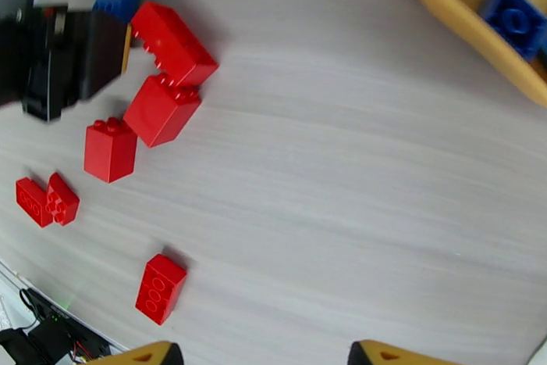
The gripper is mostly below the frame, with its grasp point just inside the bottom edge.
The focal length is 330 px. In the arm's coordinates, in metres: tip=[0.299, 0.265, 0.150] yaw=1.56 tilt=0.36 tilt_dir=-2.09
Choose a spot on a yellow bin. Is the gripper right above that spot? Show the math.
Yellow bin: pixel (467, 20)
Where the gripper would land: (341, 210)
Error right in the picture ≈ 0.060 m
Error up in the picture ≈ 0.112 m
Picture right, in the arm's axes = (cos(yaw), sin(yaw)) = (cos(1.56), sin(1.56)) = (0.011, 1.000)
Picture up, in the arm's axes = (-sin(yaw), cos(yaw)) = (-1.000, 0.011)
Move = error right · picture right + error up · picture up = 0.060 · (0.011, 1.000) + 0.112 · (-1.000, 0.011) = (-0.111, 0.061) m
New position = tip + move = (0.299, 0.265) + (-0.111, 0.061) = (0.188, 0.326) m
Distance to move = √((-0.111)² + 0.061²) = 0.127 m
Lined up (within 0.02 m)? 0.127 ≥ 0.02, so no
